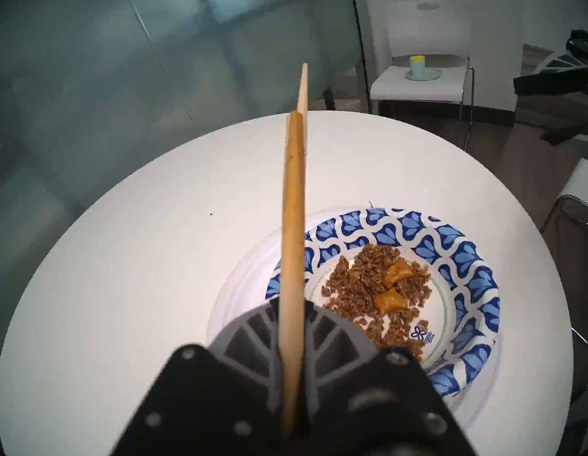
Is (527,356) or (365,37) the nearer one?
(527,356)

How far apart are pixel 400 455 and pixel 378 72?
1.999 m

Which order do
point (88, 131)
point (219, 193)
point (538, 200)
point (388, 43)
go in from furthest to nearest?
1. point (388, 43)
2. point (538, 200)
3. point (88, 131)
4. point (219, 193)

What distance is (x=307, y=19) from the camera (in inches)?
44.41

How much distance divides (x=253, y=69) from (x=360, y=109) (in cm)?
117.0

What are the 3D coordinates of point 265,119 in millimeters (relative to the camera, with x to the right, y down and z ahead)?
(-69, -267, 631)

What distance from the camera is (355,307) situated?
0.749 feet

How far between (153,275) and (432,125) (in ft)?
6.081

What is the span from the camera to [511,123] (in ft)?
4.674

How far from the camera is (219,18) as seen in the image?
0.801 m

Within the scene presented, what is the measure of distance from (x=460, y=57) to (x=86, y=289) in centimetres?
183.4

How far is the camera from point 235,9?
83.3 centimetres

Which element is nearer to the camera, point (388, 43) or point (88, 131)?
point (88, 131)

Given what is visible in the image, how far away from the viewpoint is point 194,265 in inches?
14.13

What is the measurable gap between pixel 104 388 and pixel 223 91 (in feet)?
3.112

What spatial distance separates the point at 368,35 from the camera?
1.492 meters

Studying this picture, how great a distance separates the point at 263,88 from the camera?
1.059 metres

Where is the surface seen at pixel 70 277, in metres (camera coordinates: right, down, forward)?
(-0.420, 0.092, 0.430)

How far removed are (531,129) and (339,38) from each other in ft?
4.306

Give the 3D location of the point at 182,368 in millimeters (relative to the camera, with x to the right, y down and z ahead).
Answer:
(-32, 40, 70)

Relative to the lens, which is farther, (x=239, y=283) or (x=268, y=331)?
(x=239, y=283)

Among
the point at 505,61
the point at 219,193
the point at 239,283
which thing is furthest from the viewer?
the point at 505,61

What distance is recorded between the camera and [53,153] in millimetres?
561
